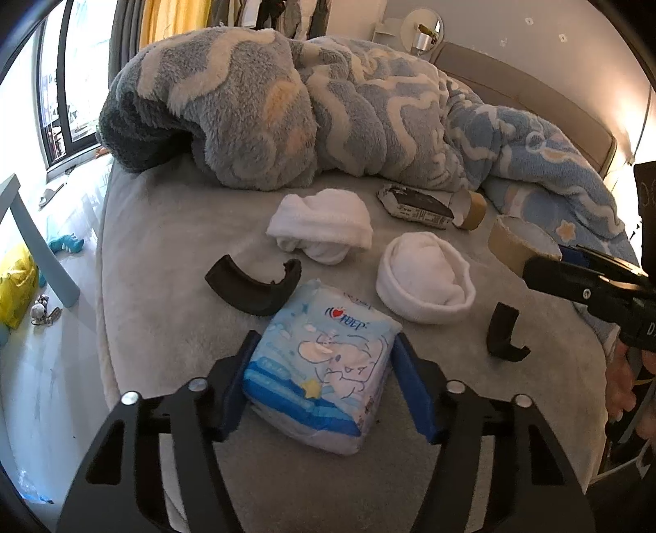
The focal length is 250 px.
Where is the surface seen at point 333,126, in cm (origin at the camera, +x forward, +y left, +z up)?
(20.6, -0.7, 13.4)

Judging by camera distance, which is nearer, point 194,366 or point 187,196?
point 194,366

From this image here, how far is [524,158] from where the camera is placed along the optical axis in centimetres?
25.4

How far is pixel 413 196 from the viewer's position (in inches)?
9.31

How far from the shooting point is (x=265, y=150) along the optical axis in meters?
0.171

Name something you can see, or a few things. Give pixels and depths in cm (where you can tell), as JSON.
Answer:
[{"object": "tape roll", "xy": [472, 209], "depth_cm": 22.5}, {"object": "heaped blue blanket", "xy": [287, 111], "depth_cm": 15.7}, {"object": "ring", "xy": [521, 242]}, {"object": "blue-and-white tissue pack", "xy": [324, 369], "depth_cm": 9.5}, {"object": "black packet", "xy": [418, 205], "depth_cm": 22.7}]

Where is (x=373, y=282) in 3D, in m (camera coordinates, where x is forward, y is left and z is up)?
(0.162, -0.031, -0.007)

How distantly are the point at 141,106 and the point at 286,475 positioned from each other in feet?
0.744

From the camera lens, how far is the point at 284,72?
0.459 feet

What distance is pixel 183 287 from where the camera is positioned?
0.130 m

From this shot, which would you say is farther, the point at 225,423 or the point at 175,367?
the point at 175,367

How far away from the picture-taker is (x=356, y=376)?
95 mm

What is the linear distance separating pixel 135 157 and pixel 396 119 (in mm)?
275

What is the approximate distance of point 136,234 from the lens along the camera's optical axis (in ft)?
0.500

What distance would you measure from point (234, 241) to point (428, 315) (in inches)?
5.11

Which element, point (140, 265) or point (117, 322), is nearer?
point (117, 322)

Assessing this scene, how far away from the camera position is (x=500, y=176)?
12.64 inches

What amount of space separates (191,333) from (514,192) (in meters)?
0.442
